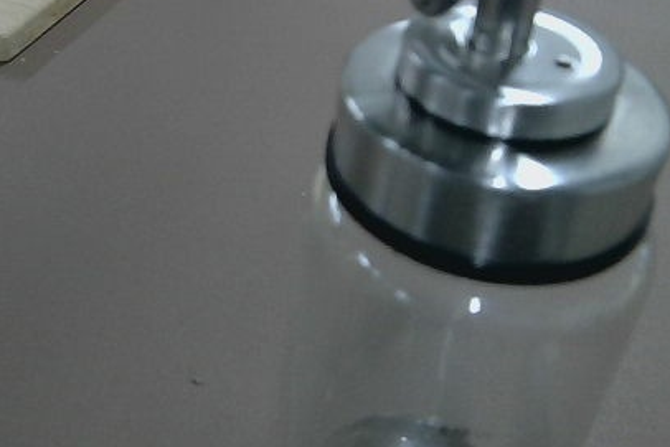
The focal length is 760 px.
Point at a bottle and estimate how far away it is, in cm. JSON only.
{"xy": [477, 272], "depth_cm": 10.6}
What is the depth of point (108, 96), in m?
0.396
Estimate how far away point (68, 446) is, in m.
0.242
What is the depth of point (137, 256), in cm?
30.8
